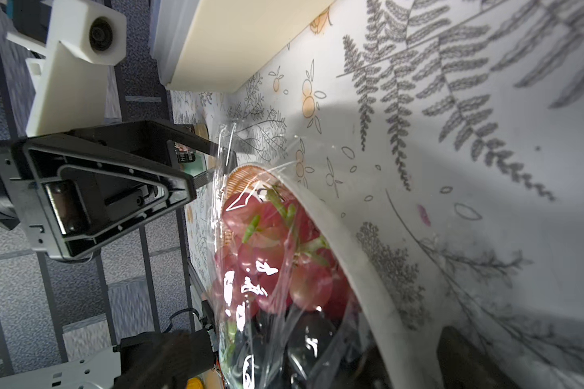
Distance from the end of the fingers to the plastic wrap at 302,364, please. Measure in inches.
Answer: around 0.5 inches
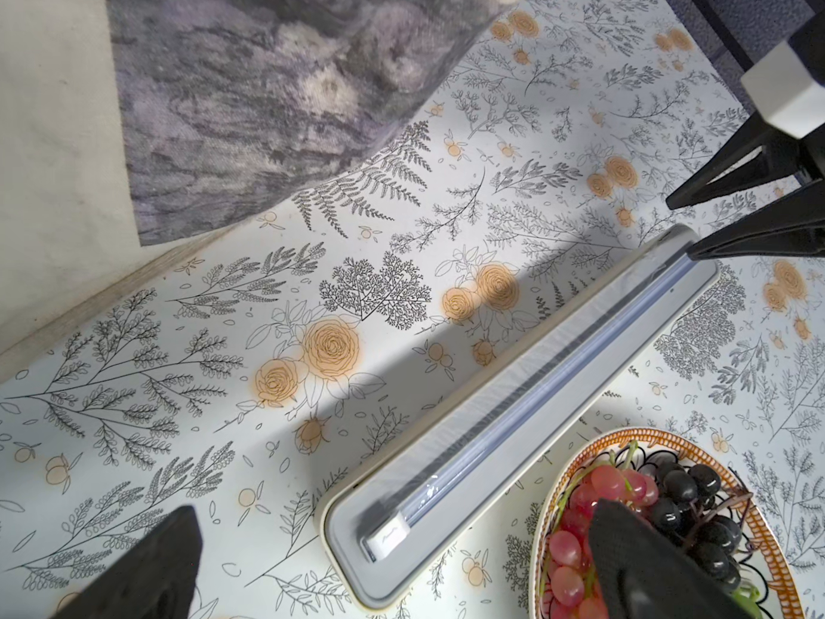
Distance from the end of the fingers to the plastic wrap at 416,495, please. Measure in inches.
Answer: around 4.6 inches
